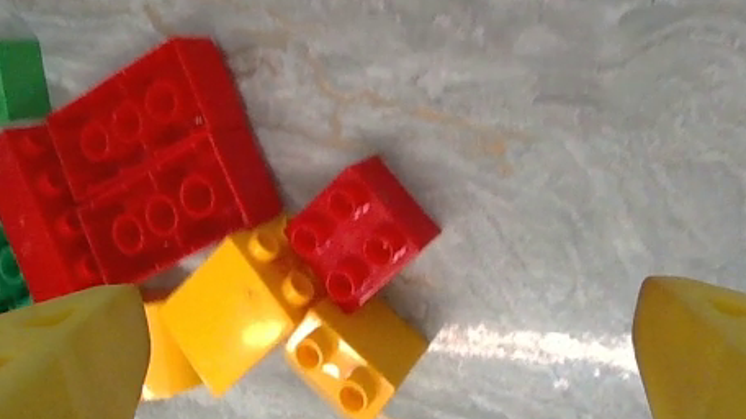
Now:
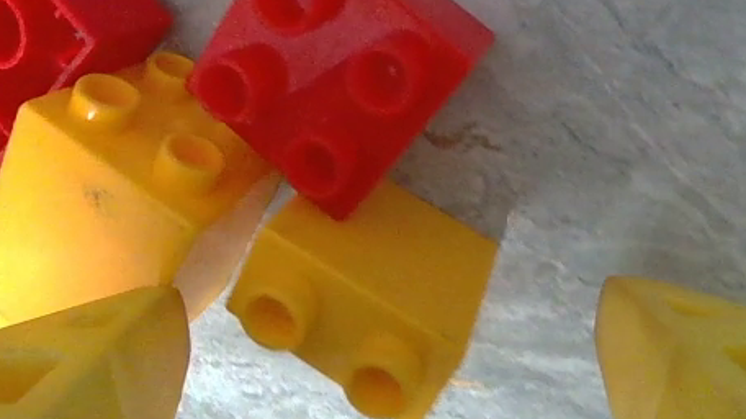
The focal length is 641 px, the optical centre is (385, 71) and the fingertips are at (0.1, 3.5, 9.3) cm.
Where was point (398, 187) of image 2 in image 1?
[381, 302]
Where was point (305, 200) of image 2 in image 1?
[333, 301]
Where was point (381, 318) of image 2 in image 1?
[361, 365]
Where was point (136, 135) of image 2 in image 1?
[275, 266]
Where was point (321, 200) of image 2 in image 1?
[341, 302]
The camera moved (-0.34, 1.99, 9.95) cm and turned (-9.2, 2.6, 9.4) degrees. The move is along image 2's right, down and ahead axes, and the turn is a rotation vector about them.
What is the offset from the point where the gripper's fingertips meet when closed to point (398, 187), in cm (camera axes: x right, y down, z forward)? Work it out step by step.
Match in image 1: (381, 302)
Lens distortion: small
Without the rotation = (381, 302) rotated by (9.2, -2.6, -9.4) degrees = (381, 192)
Shift in x = 381 - 398 = -17 px
Pixels from centre = 381 - 385 = -4 px
Depth = (focal length × move right - pixels from centre × move ahead) / shift = (641 × (-0.34) - (-4) × 9.95) / (-17) = (-217.94 - (-39.8)) / (-17) = -178.14 / (-17) = 10.5 cm
Right of the camera = (x - centre x) × depth / focal length = (398 - 385) × 10.5 / 641 = 0.2 cm
Down from the camera = (y - centre y) × depth / focal length = (187 - 71) × 10.5 / 641 = 1.9 cm
Offset = (right, down, depth) - fingertips = (0.2, 1.9, 10.5) - (0.1, 3.5, 9.3) = (0.1, -1.6, 1.2) cm
Is that point where the fingertips would close? no
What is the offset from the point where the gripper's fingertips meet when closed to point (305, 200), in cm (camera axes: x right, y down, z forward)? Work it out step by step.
Match in image 1: (333, 301)
Lens distortion: small
Without the rotation = (333, 301) rotated by (9.2, -2.6, -9.4) degrees = (335, 199)
Shift in x = 335 - 305 = 30 px
Pixels from centre = 335 - 385 = -50 px
Depth = (focal length × move right - pixels from centre × move ahead) / shift = (641 × (-0.34) - (-50) × 9.95) / 30 = (-217.94 - (-497.5)) / 30 = 279.56 / 30 = 9.3 cm
Right of the camera = (x - centre x) × depth / focal length = (305 - 385) × 9.3 / 641 = -1.2 cm
Down from the camera = (y - centre y) × depth / focal length = (200 - 71) × 9.3 / 641 = 1.9 cm
Offset = (right, down, depth) - fingertips = (-1.2, 1.9, 9.3) - (0.1, 3.5, 9.3) = (-1.3, -1.6, 0.0) cm
Is that point where the fingertips would close? maybe
